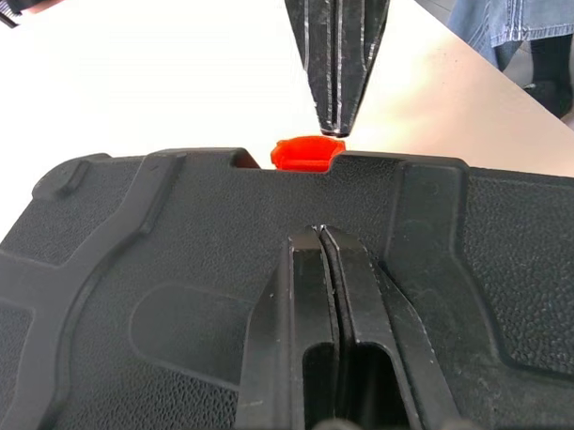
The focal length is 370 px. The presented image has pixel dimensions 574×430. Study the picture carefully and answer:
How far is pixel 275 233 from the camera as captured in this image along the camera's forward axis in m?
0.12

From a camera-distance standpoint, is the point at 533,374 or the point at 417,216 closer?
the point at 533,374

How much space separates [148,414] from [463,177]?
0.10 metres

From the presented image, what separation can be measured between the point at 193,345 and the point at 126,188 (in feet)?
0.25

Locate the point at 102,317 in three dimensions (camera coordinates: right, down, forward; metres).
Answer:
(-0.056, 0.032, 0.113)

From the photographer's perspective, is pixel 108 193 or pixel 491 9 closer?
pixel 108 193

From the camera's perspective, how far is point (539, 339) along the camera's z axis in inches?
3.16

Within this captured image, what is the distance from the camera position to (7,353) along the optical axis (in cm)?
11.7

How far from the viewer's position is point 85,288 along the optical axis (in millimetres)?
122

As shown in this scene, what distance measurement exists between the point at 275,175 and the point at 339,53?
46 millimetres

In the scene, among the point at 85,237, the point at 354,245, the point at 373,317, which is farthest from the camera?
the point at 85,237

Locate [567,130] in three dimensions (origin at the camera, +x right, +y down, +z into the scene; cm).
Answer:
(13.2, -4.0, 17.3)

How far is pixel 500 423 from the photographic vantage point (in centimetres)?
6.9

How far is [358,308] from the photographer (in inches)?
2.57

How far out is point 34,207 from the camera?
161 millimetres

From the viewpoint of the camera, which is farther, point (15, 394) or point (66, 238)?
point (66, 238)

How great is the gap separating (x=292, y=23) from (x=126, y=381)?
107 millimetres

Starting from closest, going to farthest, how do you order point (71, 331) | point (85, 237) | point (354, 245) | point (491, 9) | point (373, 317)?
point (373, 317)
point (354, 245)
point (71, 331)
point (85, 237)
point (491, 9)

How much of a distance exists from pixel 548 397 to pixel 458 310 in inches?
0.90

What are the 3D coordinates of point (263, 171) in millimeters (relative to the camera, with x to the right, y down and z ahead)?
(-8, -15, 132)

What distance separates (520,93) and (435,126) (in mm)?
47

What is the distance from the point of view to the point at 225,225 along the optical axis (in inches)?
4.82

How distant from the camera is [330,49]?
3.87 inches
